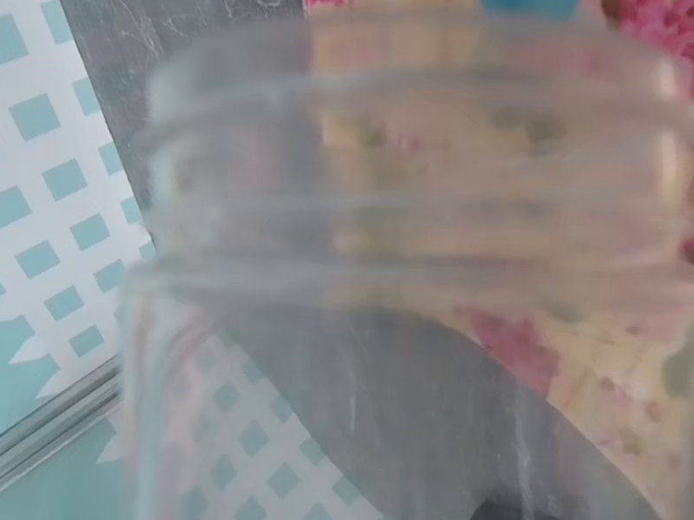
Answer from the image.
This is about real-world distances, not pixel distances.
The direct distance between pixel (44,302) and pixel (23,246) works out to 7cm.
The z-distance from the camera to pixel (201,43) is 30cm.
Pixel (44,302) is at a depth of 60cm.
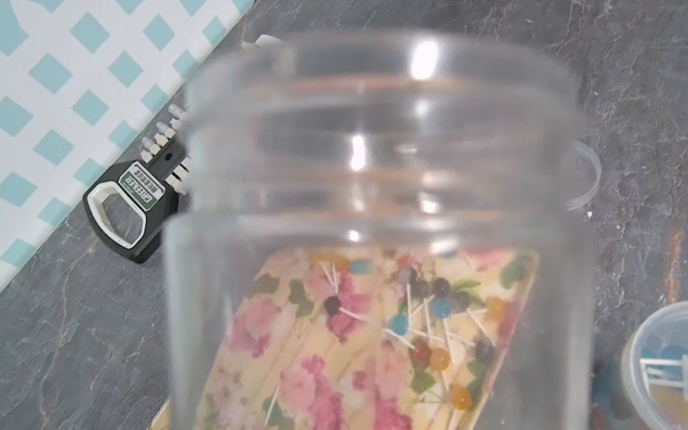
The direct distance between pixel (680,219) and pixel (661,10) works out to 20cm.
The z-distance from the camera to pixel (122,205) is 47cm.
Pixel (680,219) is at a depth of 28cm.
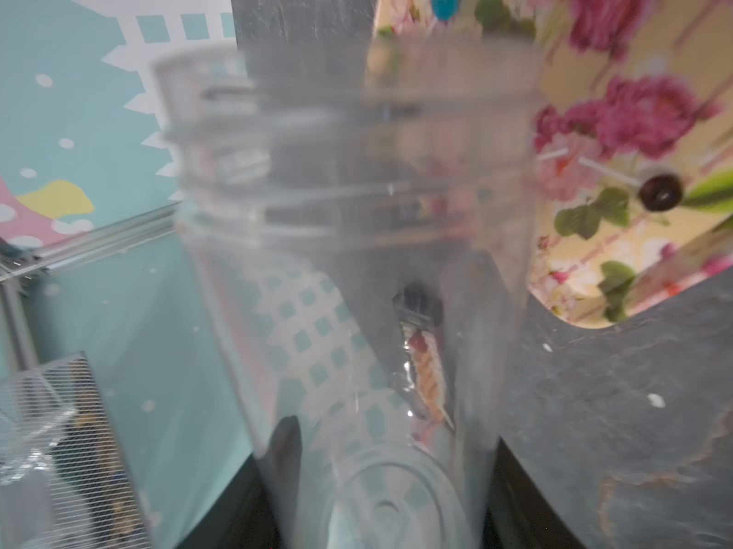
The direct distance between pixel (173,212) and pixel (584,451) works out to 70cm.
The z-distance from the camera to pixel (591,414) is 20cm.
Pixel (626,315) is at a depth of 14cm.
